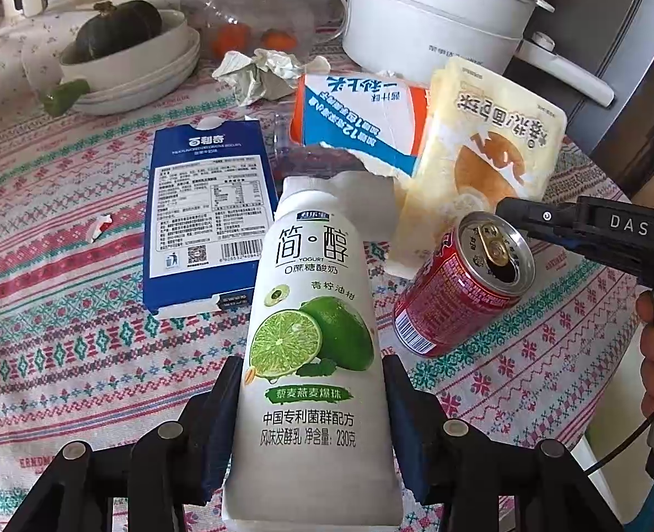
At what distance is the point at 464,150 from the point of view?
17.7cm

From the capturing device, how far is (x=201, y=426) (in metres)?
0.069

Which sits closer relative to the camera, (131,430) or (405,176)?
(131,430)

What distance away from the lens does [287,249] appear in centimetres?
11.8

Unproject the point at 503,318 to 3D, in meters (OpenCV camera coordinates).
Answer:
(0.134, 0.038, 0.234)

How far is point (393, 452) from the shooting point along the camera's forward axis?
7.9 cm

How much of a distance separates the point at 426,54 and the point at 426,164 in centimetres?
21.0

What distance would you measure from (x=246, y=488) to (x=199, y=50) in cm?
43.5

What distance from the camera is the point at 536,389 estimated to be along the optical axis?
0.207 meters

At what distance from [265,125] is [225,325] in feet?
0.644

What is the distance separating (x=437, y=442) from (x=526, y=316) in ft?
0.718

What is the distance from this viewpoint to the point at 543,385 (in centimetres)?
20.9

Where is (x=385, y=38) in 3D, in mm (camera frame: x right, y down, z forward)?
(65, -247, 310)

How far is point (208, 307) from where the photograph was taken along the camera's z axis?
19.2cm

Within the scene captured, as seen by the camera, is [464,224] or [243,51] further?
[243,51]

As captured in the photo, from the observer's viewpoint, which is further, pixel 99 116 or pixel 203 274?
pixel 99 116

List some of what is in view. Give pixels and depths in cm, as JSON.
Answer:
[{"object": "yellow snack bag", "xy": [484, 154], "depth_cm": 17.6}, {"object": "red can", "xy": [463, 292], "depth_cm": 15.0}, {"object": "white electric pot", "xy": [435, 10], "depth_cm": 25.7}, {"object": "squash", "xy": [107, 32], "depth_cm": 23.3}, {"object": "blue box", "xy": [209, 214], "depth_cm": 21.0}, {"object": "orange-and-white carton", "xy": [357, 121], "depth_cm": 20.3}]

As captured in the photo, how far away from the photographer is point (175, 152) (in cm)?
23.5
